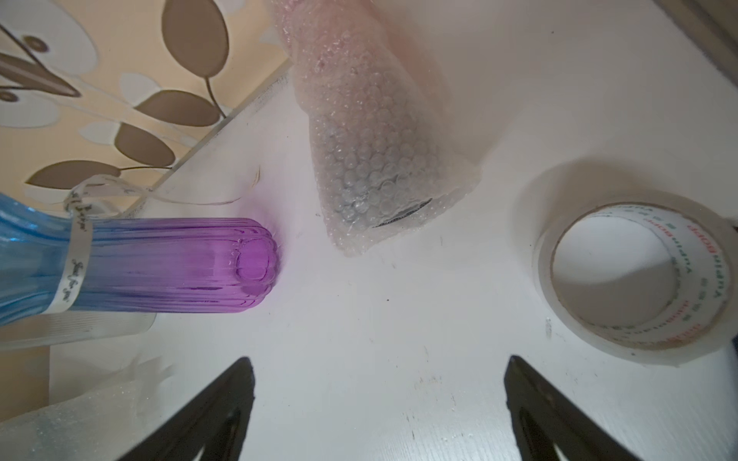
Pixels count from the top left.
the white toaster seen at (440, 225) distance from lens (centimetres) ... white toaster not visible
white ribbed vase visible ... no
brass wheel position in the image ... not found
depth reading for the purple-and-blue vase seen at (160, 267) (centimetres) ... 21.6
